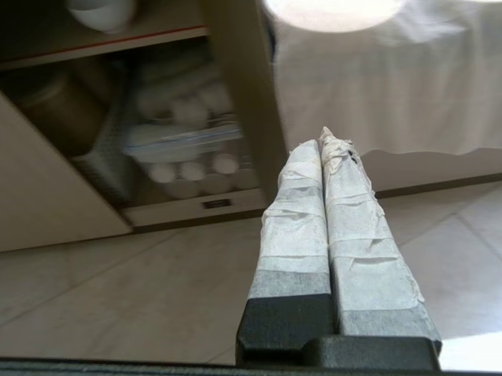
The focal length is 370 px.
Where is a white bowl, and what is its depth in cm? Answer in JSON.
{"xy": [99, 17], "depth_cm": 63.3}
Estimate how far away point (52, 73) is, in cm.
76.9
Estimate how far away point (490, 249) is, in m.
0.854
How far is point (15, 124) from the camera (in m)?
0.639
